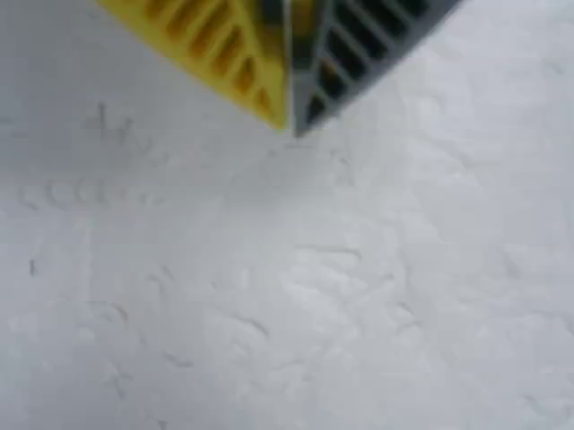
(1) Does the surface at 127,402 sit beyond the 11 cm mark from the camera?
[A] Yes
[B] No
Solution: A
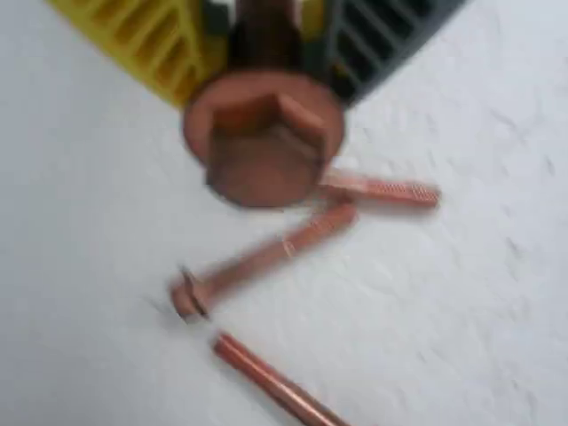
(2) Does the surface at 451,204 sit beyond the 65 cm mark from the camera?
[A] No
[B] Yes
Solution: A
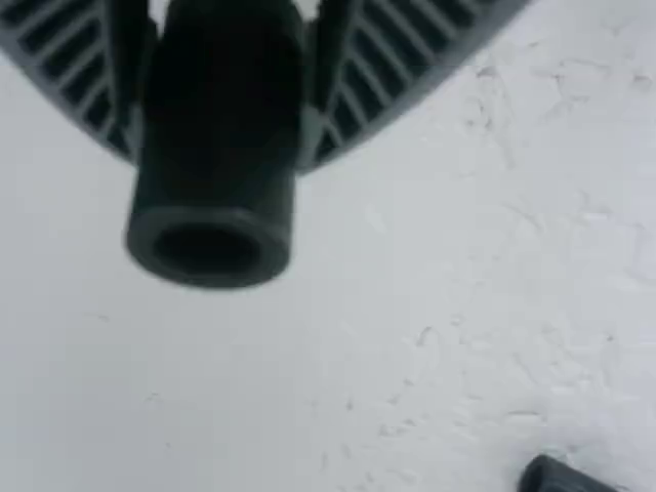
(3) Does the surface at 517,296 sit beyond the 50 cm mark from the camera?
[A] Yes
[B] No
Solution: B
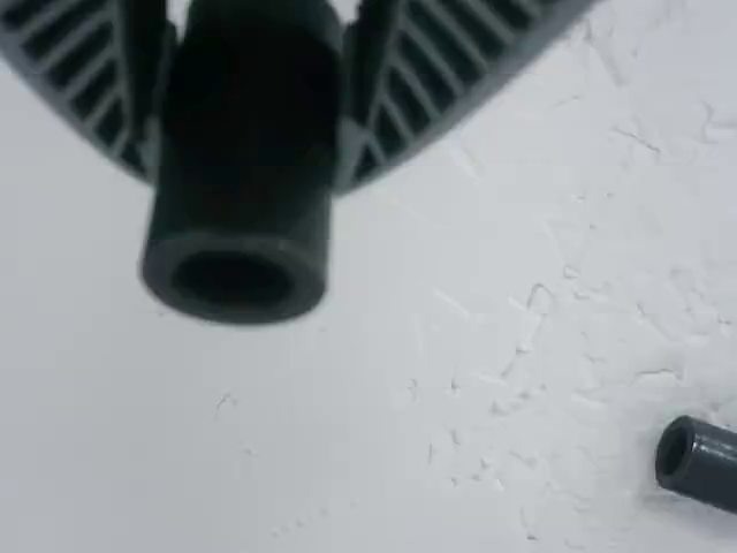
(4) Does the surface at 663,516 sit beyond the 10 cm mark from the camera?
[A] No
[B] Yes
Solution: B
